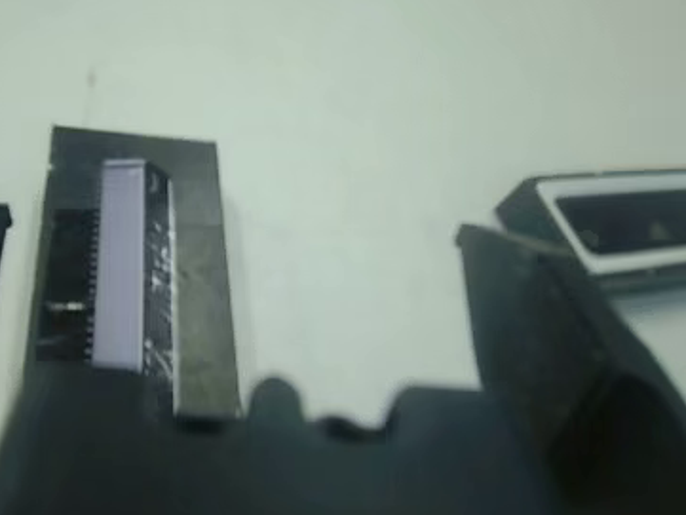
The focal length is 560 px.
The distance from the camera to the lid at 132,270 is 0.14 meters.
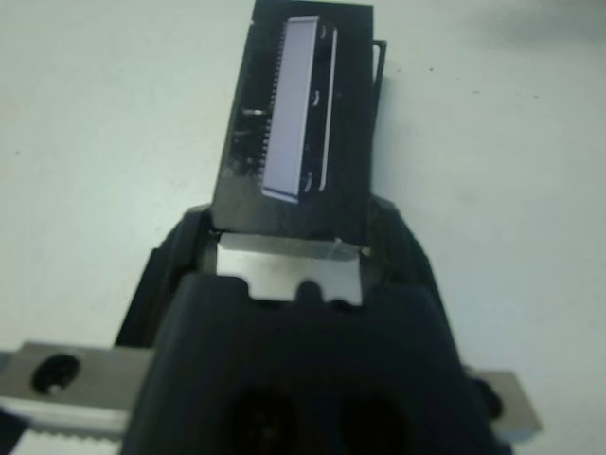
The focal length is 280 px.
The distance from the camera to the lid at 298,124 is 0.10 meters.
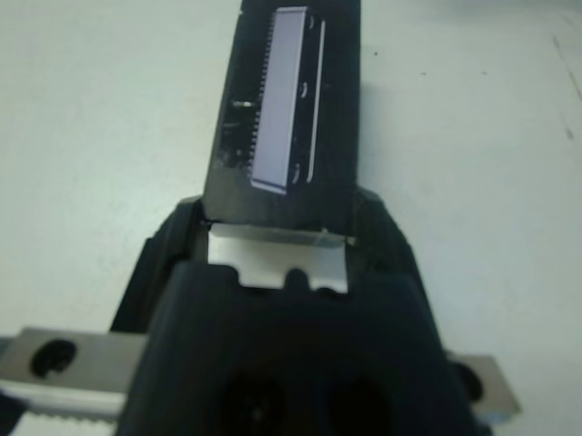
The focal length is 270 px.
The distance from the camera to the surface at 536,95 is 0.15 meters.
